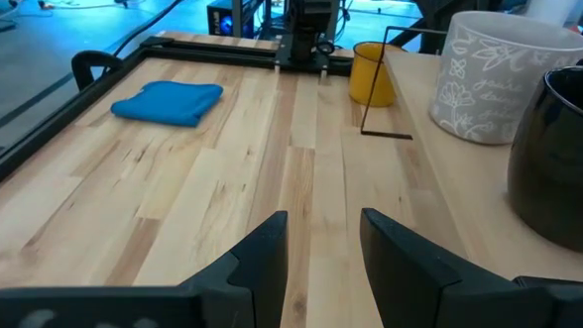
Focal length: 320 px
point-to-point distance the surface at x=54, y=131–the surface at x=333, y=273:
0.470 m.
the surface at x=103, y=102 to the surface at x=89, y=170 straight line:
0.197 m.
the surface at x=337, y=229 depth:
0.396 m.
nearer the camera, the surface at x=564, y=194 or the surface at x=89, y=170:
The surface at x=564, y=194.
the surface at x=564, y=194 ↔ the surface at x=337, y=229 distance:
0.241 m.
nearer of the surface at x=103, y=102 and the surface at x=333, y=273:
The surface at x=333, y=273.
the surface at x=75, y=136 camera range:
0.498 m.
